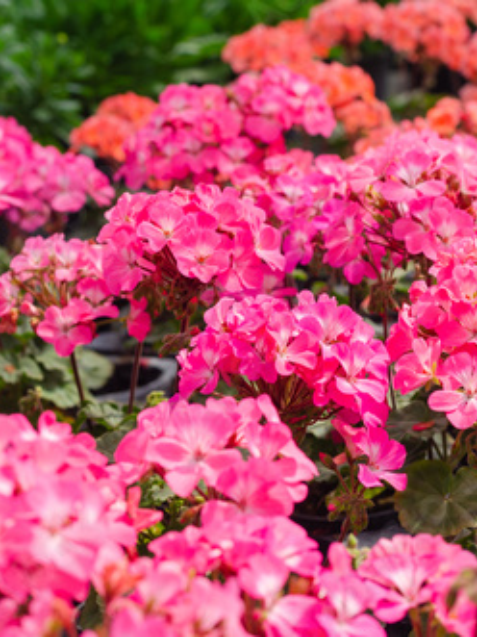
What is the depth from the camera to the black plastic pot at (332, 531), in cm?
208.6
